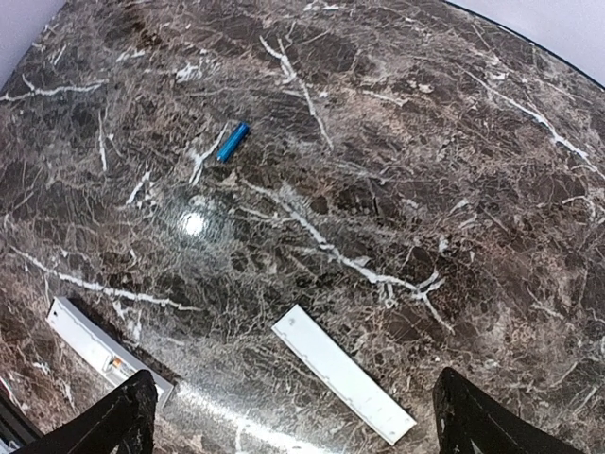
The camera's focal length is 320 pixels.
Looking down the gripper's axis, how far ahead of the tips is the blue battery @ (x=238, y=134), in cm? Looks like 24.0 centimeters.
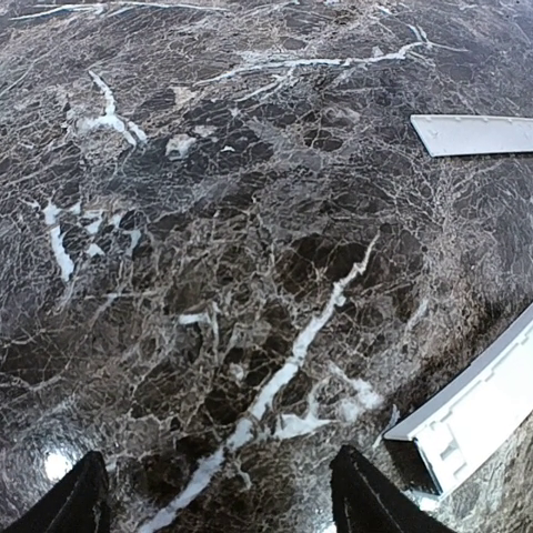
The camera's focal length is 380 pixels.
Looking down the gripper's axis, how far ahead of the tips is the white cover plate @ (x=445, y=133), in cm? Looks like 13.3 centimeters.
